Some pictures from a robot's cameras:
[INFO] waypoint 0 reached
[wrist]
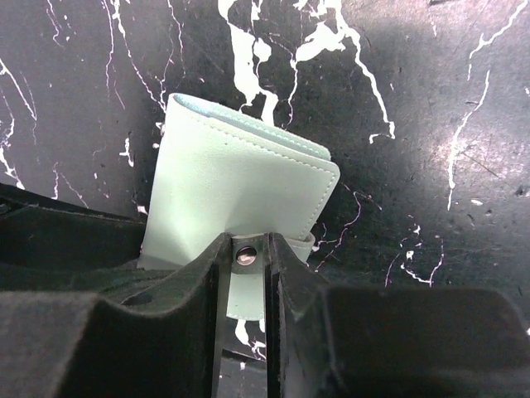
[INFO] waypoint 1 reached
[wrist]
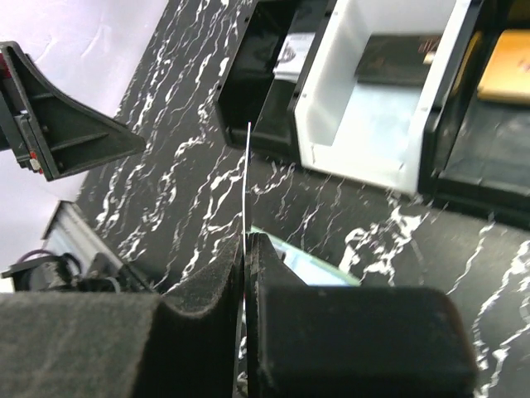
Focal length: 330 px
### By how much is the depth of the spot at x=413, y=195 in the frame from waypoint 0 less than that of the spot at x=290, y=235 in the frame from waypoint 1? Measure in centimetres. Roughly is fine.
24

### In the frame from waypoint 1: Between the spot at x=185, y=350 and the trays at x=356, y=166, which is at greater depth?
trays at x=356, y=166

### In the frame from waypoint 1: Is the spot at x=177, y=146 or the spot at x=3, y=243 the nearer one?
spot at x=177, y=146

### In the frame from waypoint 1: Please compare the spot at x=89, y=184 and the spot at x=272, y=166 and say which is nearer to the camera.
spot at x=272, y=166

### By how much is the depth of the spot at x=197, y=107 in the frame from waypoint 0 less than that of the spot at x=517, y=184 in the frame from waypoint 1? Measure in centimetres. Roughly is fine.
12

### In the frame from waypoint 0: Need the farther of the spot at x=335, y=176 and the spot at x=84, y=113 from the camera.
spot at x=84, y=113

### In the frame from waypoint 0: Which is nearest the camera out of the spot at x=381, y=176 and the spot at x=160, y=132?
spot at x=381, y=176

